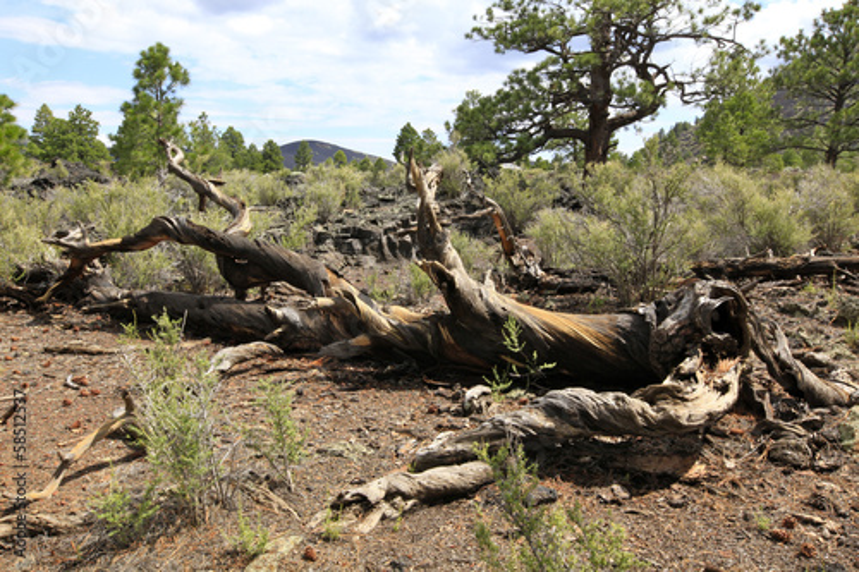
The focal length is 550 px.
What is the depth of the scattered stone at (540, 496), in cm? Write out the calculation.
Edge pixels: (527, 499), (557, 493)
Physical span ~ 15.8 cm
Span in pixels = sqrt((557 - 527)**2 + (499 - 493)**2) = 31 px
Distance = focal length * physical span / span in pixels = 550 * 15.8 / 31 = 280.3 cm
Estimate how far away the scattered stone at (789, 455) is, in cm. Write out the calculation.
Edge pixels: (767, 453), (811, 453)
Physical span ~ 24.9 cm
Span in pixels = 811 - 767 = 44 px
Distance = focal length * physical span / span in pixels = 550 * 24.9 / 44 = 311.2 cm
